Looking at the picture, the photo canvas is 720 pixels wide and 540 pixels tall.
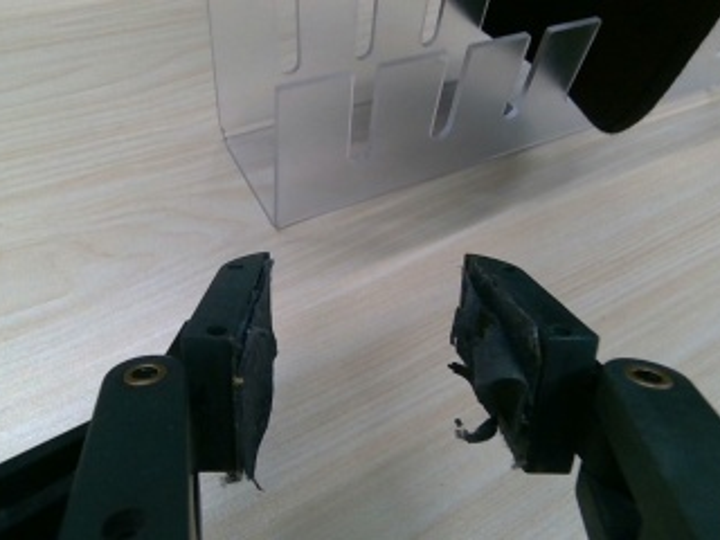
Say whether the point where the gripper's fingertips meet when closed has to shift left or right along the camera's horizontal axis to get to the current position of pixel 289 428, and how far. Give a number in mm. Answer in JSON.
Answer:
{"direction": "left", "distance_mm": 25}

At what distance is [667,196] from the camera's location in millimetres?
252

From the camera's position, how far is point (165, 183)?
213 mm

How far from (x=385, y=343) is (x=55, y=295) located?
0.406ft

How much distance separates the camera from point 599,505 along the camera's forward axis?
7.2 centimetres

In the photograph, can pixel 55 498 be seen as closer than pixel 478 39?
Yes

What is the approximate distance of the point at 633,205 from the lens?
9.66 inches

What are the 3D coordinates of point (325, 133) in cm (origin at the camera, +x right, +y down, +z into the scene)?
(-1.3, -4.8, 17.2)

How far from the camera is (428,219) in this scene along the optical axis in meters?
0.22

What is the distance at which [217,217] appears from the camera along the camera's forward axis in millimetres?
206

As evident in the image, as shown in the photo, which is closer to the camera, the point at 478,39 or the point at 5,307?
the point at 5,307

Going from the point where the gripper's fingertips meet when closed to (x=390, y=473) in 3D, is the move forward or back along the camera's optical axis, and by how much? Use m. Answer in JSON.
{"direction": "forward", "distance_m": 0.040}

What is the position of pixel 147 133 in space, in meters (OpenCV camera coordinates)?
(-0.104, -0.066, 0.231)

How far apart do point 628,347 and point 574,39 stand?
0.406 feet

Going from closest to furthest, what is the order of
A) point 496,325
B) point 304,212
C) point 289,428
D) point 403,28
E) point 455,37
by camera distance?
point 496,325 → point 289,428 → point 304,212 → point 403,28 → point 455,37

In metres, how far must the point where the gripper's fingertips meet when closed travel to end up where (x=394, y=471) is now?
0.07

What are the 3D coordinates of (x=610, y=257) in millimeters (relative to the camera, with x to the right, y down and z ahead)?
(110, -5, 223)

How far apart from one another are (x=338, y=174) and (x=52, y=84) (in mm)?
170

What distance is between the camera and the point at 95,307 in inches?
6.80

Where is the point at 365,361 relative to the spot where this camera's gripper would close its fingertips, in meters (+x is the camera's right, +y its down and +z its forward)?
(0.000, 0.025, 0.062)

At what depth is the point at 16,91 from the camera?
0.24 meters

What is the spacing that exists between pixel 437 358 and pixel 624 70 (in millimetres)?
130

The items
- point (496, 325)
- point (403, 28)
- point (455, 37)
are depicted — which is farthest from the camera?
point (455, 37)

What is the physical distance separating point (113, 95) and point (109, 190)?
69mm

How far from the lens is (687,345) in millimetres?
199

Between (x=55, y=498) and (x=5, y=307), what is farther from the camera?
(x=5, y=307)

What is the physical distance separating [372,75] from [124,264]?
0.15 m
